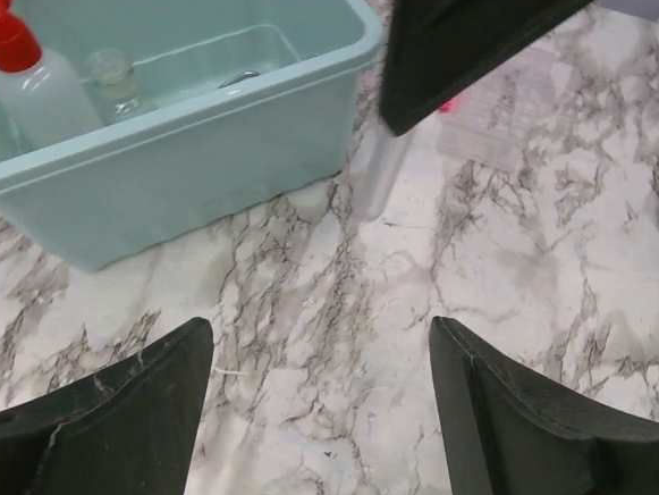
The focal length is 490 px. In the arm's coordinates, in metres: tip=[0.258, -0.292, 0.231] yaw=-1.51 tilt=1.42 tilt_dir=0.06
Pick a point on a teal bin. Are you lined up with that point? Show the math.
Teal bin: at (145, 148)
Where the gripper would land, going straight down: (333, 460)
Offset right in the picture ≈ -0.114 m
Offset up in the picture ≈ 0.156 m
Picture right, in the arm's axes = (cos(yaw), sin(yaw)) = (cos(-1.51), sin(-1.51)) = (0.061, -0.998)
Picture up, in the arm's axes = (-sin(yaw), cos(yaw)) = (0.998, 0.061)
Move = offset right · picture right + offset up · picture up = -0.114 · (0.061, -0.998) + 0.156 · (0.998, 0.061) = (0.149, 0.123) m
Goal = tip + move = (0.258, -0.292) + (0.149, 0.123) = (0.407, -0.169) m
Length of the move = √(0.149² + 0.123²) = 0.193 m
Lined up (within 0.02 m)? 0.193 ≥ 0.02, so no
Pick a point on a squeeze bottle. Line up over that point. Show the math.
Squeeze bottle: at (33, 85)
Where the gripper would land, going straight down: (333, 460)
Offset right in the picture ≈ -0.219 m
Offset up in the picture ≈ 0.236 m
Picture right, in the arm's axes = (cos(yaw), sin(yaw)) = (cos(-1.51), sin(-1.51)) = (0.061, -0.998)
Picture up, in the arm's axes = (-sin(yaw), cos(yaw)) = (0.998, 0.061)
Move = offset right · picture right + offset up · picture up = -0.219 · (0.061, -0.998) + 0.236 · (0.998, 0.061) = (0.222, 0.233) m
Goal = tip + move = (0.258, -0.292) + (0.222, 0.233) = (0.480, -0.059) m
Length of the move = √(0.222² + 0.233²) = 0.322 m
Already lined up (within 0.02 m)? 0.322 ≥ 0.02, so no
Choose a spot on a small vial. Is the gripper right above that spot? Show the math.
Small vial: at (113, 80)
Where the gripper would land, going straight down: (333, 460)
Offset right in the picture ≈ -0.174 m
Offset up in the picture ≈ 0.265 m
Picture right, in the arm's axes = (cos(yaw), sin(yaw)) = (cos(-1.51), sin(-1.51)) = (0.061, -0.998)
Picture up, in the arm's axes = (-sin(yaw), cos(yaw)) = (0.998, 0.061)
Move = offset right · picture right + offset up · picture up = -0.174 · (0.061, -0.998) + 0.265 · (0.998, 0.061) = (0.254, 0.190) m
Goal = tip + move = (0.258, -0.292) + (0.254, 0.190) = (0.512, -0.102) m
Length of the move = √(0.254² + 0.190²) = 0.317 m
Lined up (within 0.02 m)? 0.317 ≥ 0.02, so no
